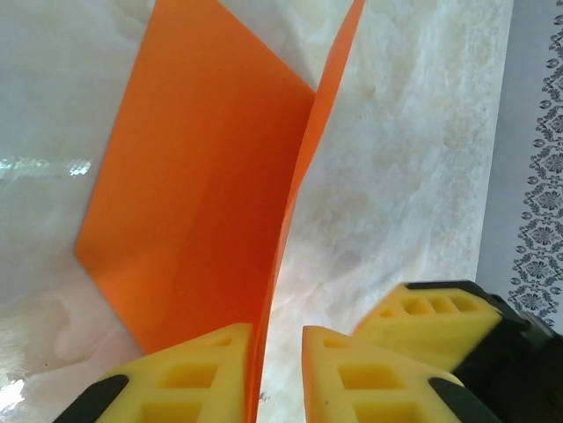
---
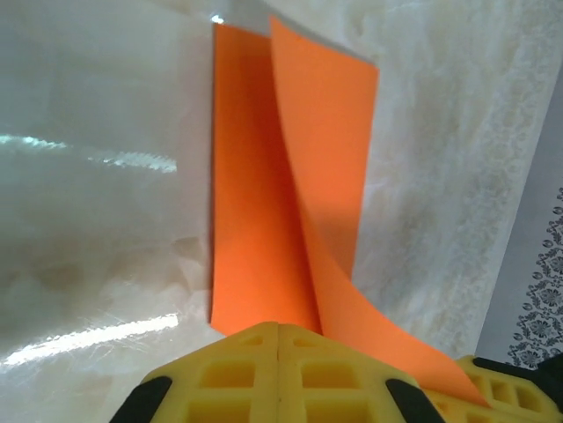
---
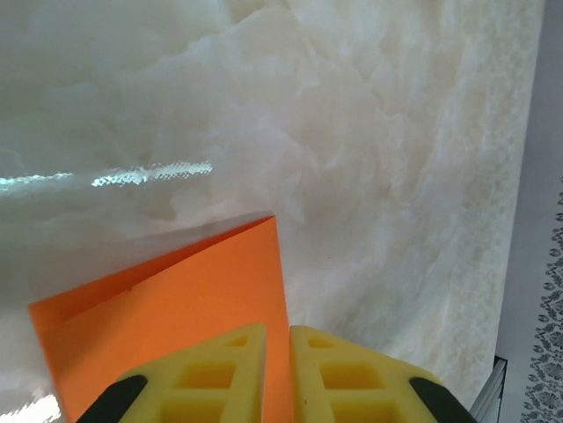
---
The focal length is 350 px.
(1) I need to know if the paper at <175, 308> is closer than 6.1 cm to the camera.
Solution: nope
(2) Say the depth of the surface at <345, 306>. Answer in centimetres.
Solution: 21.0 cm
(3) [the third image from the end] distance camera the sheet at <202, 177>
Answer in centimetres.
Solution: 13.4 cm
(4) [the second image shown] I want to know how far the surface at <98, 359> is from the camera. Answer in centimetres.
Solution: 10.0 cm
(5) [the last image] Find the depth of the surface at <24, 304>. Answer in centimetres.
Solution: 9.3 cm
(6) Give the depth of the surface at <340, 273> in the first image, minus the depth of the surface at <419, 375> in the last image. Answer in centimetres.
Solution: 16.3 cm
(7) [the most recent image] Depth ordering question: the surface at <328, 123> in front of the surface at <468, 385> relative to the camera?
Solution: yep
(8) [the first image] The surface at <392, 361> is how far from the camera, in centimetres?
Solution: 7.0 cm
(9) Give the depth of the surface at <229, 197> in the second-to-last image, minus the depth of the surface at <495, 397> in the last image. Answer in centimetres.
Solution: -50.4 cm
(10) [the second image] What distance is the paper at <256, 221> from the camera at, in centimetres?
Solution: 13.0 cm
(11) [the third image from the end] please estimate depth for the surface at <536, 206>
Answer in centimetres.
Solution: 56.4 cm
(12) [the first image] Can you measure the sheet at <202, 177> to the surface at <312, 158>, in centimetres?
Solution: 7.1 cm
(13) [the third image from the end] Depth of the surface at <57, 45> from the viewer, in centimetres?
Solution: 9.3 cm
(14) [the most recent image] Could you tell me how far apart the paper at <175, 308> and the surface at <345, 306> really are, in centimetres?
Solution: 11.8 cm
